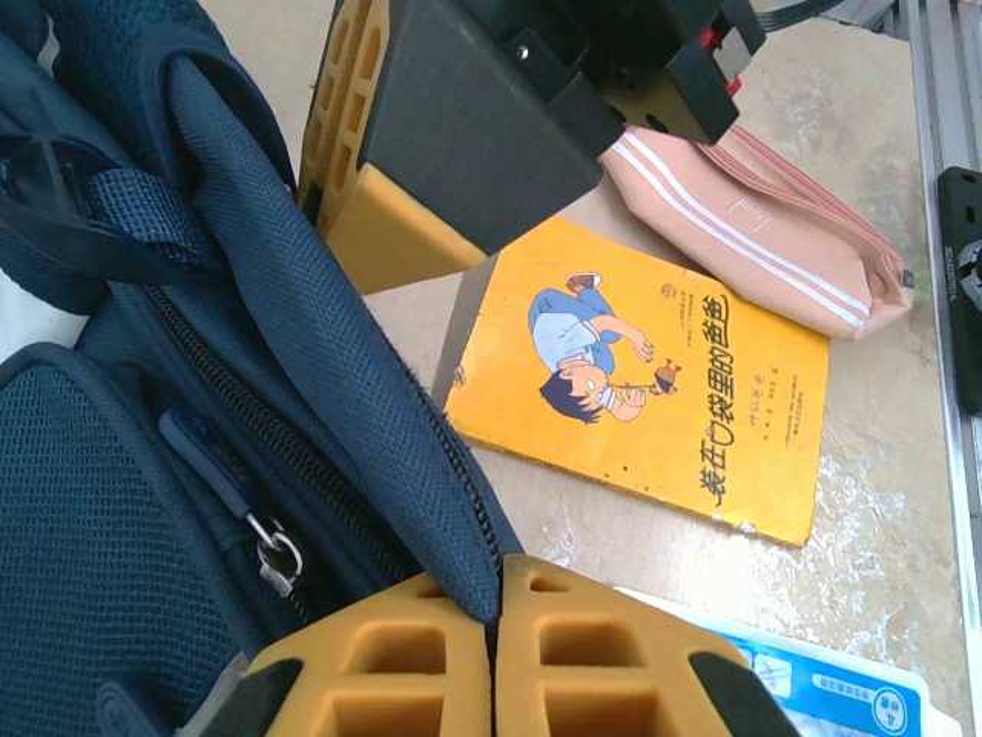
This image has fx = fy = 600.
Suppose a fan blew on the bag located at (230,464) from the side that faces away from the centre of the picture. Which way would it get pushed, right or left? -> right
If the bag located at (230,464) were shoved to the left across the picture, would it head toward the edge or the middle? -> the edge
